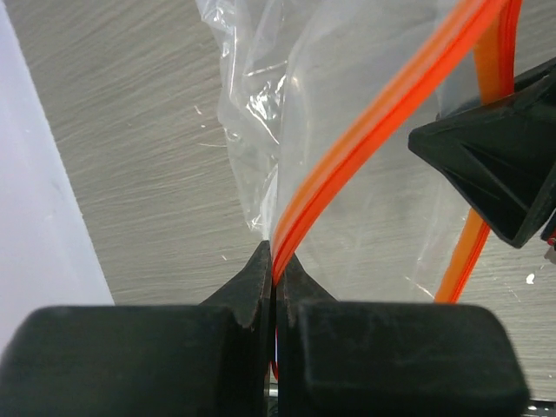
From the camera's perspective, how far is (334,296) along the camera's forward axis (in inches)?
13.83

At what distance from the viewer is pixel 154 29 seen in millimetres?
357

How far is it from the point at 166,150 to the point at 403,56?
0.264 meters

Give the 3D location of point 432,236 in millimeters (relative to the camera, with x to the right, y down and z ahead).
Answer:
(135, 23, 298)

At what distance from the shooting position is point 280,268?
0.359ft

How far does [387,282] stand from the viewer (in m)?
0.325

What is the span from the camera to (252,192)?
35.3 centimetres

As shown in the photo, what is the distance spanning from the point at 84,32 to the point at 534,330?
552 mm

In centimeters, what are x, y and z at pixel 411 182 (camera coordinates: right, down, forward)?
(11.5, -2.4, 29.3)

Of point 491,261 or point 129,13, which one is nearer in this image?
point 491,261

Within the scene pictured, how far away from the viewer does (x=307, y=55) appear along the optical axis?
0.953 feet

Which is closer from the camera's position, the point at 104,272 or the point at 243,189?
the point at 243,189

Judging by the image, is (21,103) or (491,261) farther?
(21,103)

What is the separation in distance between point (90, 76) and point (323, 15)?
0.963ft

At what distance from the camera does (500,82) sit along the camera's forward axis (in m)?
0.152

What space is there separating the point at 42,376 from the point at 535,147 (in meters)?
0.157

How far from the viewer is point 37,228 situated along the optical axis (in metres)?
0.469
